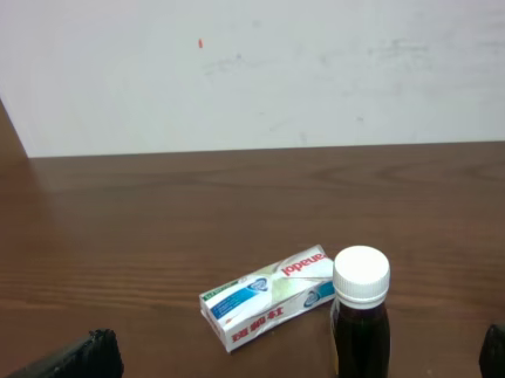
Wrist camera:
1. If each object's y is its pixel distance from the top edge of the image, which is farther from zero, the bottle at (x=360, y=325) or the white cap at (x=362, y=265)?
the bottle
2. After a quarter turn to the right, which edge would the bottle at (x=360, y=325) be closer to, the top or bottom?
bottom
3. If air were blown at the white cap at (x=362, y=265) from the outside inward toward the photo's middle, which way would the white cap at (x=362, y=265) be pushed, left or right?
left
